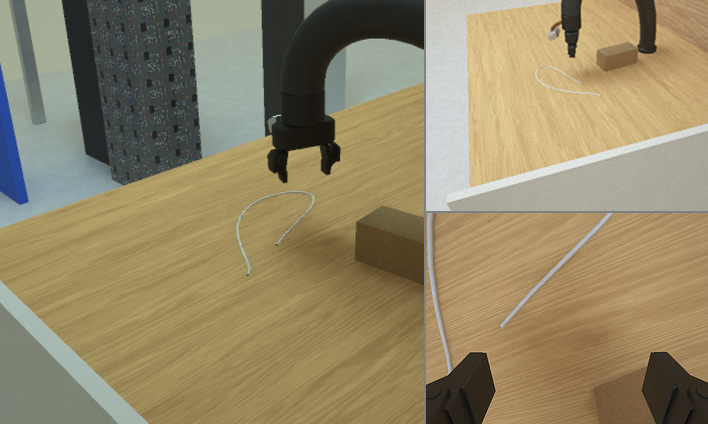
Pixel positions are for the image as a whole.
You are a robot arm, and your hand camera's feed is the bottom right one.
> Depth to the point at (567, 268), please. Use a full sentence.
The z-distance from the camera to the point at (567, 268) is 0.168 metres.
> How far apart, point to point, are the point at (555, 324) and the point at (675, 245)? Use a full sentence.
The vector from the point at (555, 324) to the point at (675, 245) has a length of 0.129 metres.
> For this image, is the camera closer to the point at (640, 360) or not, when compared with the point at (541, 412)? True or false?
True
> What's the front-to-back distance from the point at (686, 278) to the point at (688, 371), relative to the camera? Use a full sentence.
Subtracting the depth of the point at (686, 278) from that of the point at (688, 371) gives 0.055 metres.
